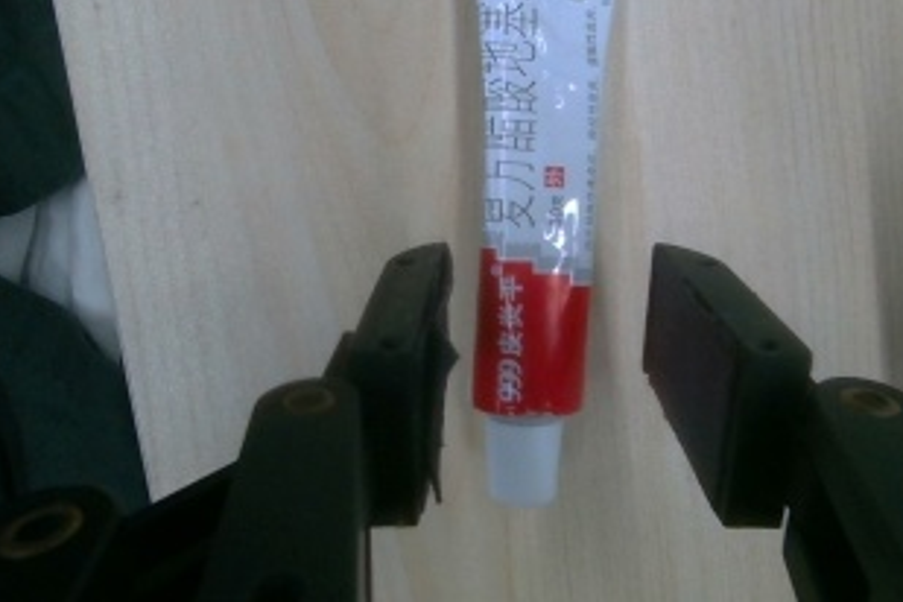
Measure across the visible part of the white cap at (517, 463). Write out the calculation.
True size ≈ 1.3 cm
Edge pixels: (489, 463), (556, 463)
Size in the image = 556 − 489 = 67 px
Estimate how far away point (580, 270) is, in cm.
9.4
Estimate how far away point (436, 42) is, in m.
0.125
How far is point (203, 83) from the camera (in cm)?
12.4
